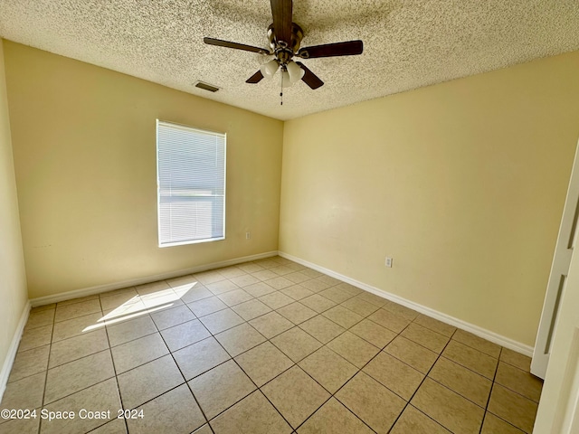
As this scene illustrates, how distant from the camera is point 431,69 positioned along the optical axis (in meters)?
2.16

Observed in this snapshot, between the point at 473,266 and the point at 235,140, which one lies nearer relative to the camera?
the point at 473,266

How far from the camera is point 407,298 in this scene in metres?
2.73

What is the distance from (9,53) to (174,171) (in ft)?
5.32

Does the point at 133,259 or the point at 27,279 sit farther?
the point at 133,259

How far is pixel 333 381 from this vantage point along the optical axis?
5.39 feet

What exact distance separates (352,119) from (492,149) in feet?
5.26

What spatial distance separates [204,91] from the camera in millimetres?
2984

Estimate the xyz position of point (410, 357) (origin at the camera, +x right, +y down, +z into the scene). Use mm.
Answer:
(994, 1158, 1905)

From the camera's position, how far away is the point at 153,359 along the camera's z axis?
1766mm

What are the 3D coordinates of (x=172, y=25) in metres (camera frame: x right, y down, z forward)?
(-0.89, -1.45, 1.75)

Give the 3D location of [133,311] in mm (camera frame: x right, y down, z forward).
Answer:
(-1602, 970, 2375)

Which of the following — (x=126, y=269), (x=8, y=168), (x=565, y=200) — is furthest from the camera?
(x=126, y=269)

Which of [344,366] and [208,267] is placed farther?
[208,267]

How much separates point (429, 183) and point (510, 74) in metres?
1.09

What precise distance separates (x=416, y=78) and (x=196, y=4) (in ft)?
6.77

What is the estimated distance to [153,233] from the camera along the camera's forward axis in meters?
3.00

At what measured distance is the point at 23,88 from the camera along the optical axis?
2111 mm

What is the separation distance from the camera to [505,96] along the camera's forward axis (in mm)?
2023

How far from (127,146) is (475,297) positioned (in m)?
4.05

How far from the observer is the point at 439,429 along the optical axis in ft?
4.40

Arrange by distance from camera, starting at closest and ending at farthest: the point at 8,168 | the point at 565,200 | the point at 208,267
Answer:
the point at 565,200
the point at 8,168
the point at 208,267

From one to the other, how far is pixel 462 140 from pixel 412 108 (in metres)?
0.65
